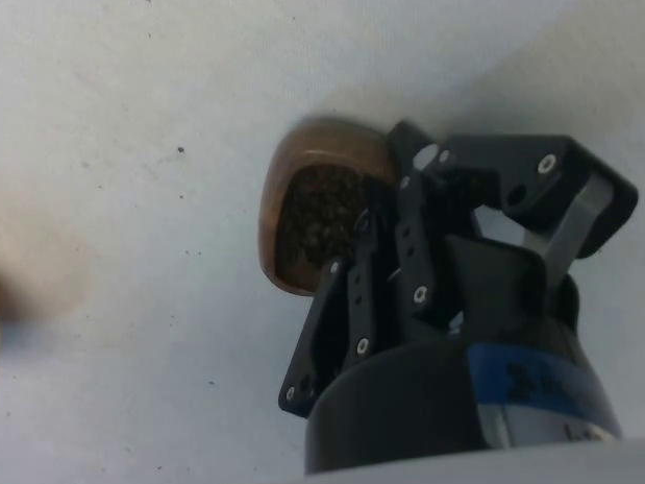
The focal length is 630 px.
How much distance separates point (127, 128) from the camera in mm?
275

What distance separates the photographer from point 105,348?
396mm

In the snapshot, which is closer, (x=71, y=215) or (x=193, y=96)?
(x=193, y=96)

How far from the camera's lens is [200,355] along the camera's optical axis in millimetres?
389

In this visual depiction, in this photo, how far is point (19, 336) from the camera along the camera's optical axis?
396 millimetres

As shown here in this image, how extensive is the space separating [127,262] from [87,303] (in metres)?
0.049

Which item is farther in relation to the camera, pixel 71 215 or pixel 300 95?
pixel 71 215

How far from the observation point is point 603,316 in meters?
0.324

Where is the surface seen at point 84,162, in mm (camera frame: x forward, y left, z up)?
(291, 108, 36)

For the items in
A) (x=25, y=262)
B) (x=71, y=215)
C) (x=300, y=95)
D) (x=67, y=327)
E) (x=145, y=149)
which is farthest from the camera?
(x=67, y=327)

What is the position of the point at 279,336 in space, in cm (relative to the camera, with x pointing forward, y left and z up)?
(36.7, 2.5, -5.5)

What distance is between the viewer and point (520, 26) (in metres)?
0.225

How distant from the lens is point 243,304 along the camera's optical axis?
13.77 inches

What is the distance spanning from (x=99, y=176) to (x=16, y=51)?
64 millimetres

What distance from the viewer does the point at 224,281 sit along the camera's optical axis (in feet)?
1.110

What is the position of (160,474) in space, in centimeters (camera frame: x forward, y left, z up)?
(51.2, 13.0, -18.7)

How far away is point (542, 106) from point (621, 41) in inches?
1.36

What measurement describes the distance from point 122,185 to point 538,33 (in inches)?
7.48

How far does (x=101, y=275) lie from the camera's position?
34.6 centimetres

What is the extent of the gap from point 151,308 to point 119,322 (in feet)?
0.091

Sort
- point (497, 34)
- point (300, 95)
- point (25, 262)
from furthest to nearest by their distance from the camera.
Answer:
point (25, 262), point (300, 95), point (497, 34)

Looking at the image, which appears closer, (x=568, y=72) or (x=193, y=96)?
(x=568, y=72)

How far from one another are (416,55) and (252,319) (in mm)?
182
